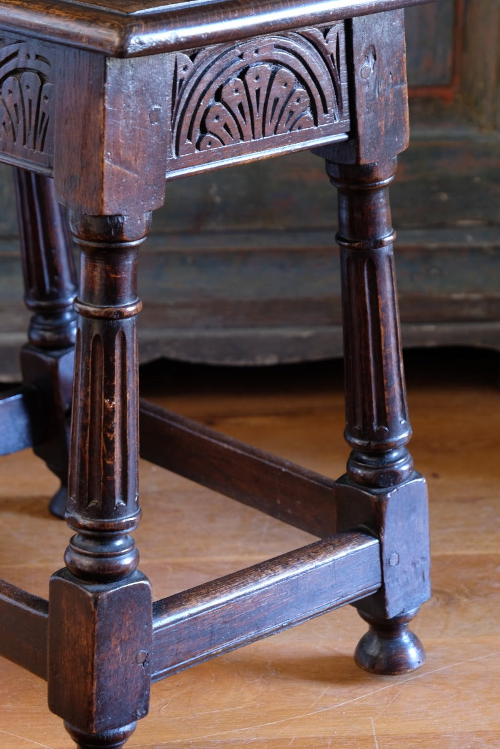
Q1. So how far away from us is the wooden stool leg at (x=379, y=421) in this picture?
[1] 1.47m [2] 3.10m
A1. 1

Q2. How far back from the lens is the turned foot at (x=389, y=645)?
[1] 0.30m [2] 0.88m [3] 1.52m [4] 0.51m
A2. 3

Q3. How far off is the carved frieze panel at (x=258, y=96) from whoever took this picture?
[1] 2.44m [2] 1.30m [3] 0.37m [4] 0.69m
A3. 2

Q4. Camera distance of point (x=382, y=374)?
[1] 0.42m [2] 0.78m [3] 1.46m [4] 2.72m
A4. 3

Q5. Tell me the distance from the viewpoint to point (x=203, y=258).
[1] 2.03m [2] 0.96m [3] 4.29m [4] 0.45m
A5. 1

